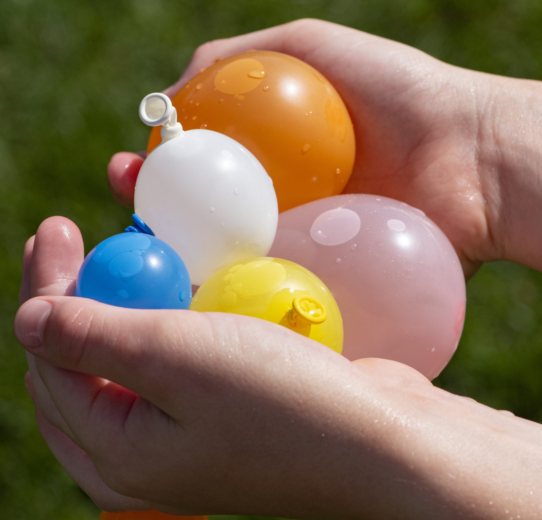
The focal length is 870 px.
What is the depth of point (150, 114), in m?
0.305
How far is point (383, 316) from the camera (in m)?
0.302
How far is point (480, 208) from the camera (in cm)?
36.9
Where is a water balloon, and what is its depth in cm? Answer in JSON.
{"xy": [381, 276], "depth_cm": 30.3}
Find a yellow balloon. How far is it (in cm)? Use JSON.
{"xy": [275, 298], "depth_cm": 27.6}
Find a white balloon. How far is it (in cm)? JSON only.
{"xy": [207, 201], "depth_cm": 29.4}
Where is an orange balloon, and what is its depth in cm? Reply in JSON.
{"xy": [275, 120], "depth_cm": 32.3}
